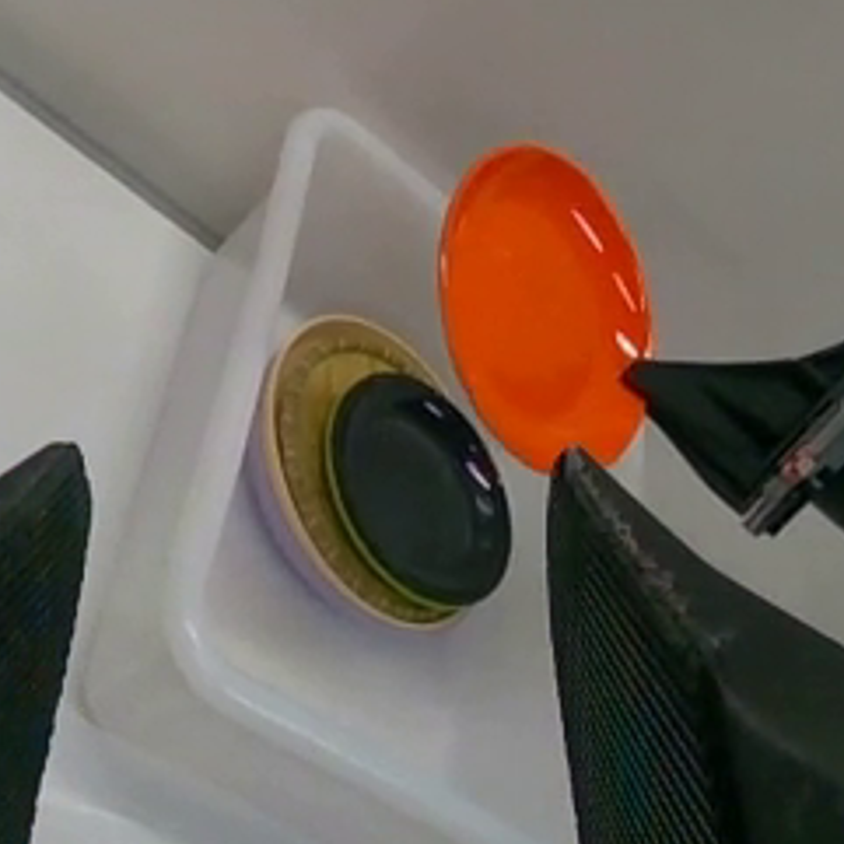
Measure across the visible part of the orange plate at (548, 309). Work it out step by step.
True size: about 14.3 cm
Edges: (546, 152), (546, 467)
Size in pixels = 467 - 152 = 315 px
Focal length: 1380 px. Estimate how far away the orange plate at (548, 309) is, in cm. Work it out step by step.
Depth = focal length * true size / size in pixels = 1380 * 14.3 / 315 = 62.6 cm
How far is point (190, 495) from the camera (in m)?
0.589
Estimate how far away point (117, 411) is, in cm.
75.2
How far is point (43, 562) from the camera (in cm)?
13.1
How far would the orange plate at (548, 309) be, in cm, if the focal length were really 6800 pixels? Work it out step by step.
Depth = focal length * true size / size in pixels = 6800 * 14.3 / 315 = 308.7 cm
